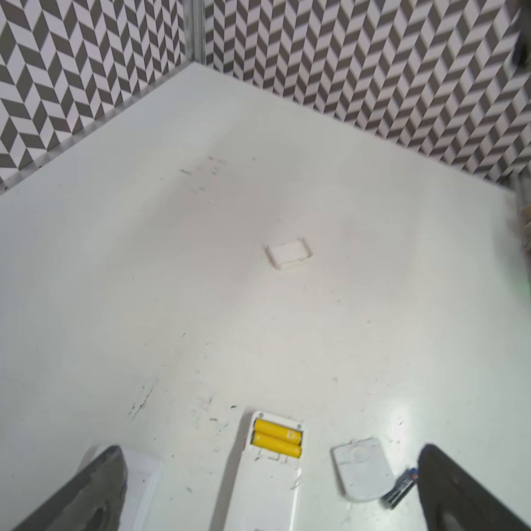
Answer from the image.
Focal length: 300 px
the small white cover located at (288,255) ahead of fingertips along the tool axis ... 11.9 in.
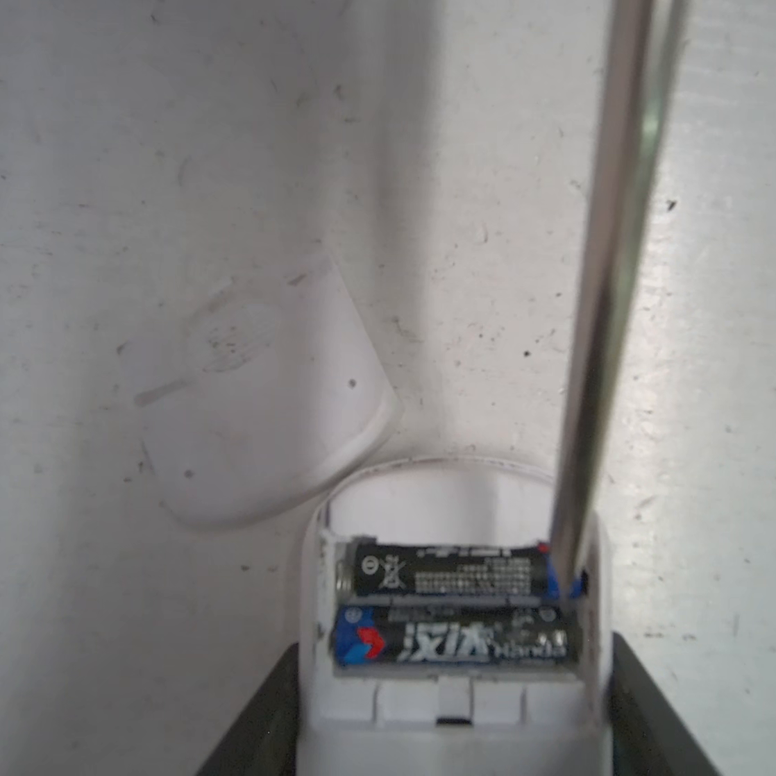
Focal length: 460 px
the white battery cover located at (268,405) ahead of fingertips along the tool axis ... 1.0 in.
